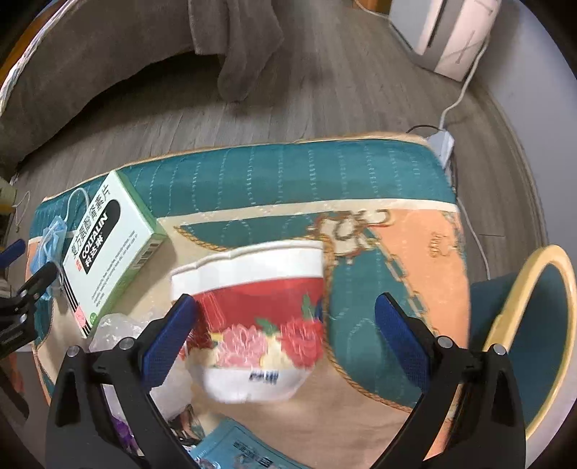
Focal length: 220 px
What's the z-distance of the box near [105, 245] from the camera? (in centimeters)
11.7
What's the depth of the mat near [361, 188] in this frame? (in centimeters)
13.0
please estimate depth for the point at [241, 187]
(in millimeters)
135
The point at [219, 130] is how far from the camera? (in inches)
17.5
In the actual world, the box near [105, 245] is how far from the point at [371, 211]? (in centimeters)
18.0
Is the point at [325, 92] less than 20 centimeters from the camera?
no
